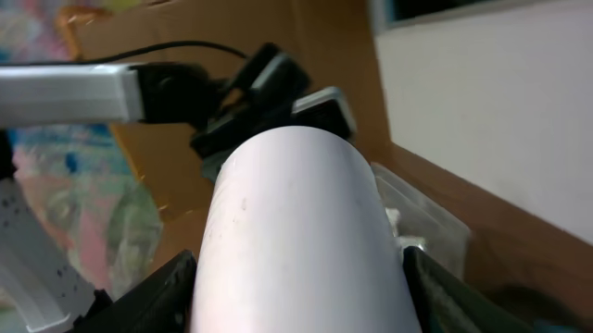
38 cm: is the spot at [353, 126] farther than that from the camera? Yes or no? no
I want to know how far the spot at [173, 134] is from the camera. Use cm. 93.1
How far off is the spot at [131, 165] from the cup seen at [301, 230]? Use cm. 99.9
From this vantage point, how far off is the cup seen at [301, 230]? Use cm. 8.7
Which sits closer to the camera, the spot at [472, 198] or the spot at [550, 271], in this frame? spot at [550, 271]
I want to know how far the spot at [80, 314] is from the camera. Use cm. 38.4
